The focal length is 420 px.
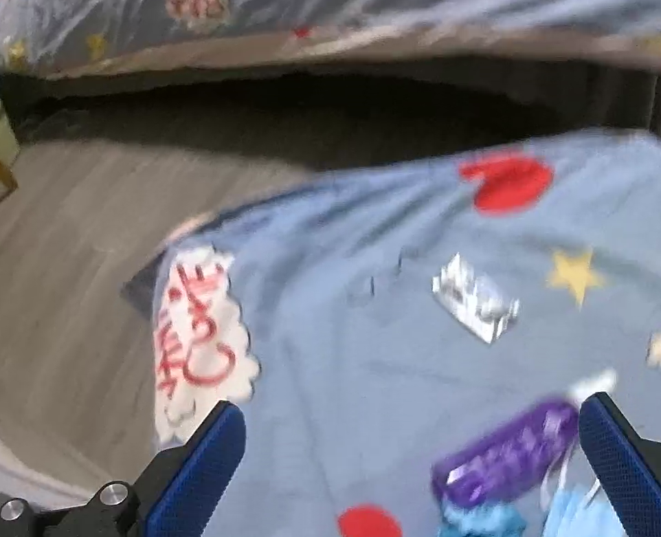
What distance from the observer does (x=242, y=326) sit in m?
0.28

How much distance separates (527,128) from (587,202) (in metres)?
0.50

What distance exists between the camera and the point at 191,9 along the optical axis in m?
0.66

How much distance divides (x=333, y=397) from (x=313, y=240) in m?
0.12

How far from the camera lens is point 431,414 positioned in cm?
23.6

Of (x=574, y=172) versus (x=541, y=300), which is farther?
(x=574, y=172)

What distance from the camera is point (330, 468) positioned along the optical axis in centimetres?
22.2

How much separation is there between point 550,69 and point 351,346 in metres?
0.49

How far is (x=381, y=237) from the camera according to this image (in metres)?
0.32

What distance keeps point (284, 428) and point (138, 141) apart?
2.970ft

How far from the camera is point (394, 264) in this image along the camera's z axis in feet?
0.99

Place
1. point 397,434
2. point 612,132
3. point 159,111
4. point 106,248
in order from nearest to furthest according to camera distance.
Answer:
point 397,434
point 612,132
point 106,248
point 159,111

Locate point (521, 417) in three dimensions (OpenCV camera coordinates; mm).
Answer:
(101, 81, 203)

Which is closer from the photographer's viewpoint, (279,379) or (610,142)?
(279,379)

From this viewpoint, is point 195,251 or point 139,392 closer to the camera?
point 195,251

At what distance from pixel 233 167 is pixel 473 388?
66.7 centimetres

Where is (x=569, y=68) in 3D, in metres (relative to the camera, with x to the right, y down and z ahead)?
(0.319, -0.288, 0.475)

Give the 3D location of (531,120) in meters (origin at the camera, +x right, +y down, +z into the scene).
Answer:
(0.391, -0.304, 0.745)

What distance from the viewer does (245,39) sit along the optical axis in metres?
0.65

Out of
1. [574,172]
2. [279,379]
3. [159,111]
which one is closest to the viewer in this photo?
[279,379]

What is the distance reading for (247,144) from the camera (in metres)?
0.82

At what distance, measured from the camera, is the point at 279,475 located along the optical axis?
22.3cm

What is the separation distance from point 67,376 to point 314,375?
52.7cm
